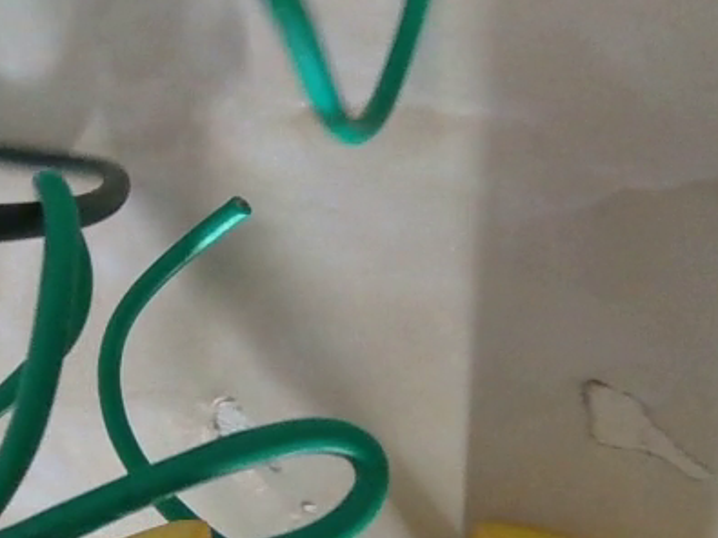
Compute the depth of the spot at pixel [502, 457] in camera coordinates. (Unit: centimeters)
It's roughly 8.9cm from the lens.
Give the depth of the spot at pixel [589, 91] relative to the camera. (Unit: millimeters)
82mm from the camera.
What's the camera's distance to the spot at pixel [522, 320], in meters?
It's about 0.087m away.
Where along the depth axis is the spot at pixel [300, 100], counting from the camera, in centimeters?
Somewhere near 9.4cm.
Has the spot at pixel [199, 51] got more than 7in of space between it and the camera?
no
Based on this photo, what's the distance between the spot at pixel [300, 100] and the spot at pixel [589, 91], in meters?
approx 0.036m
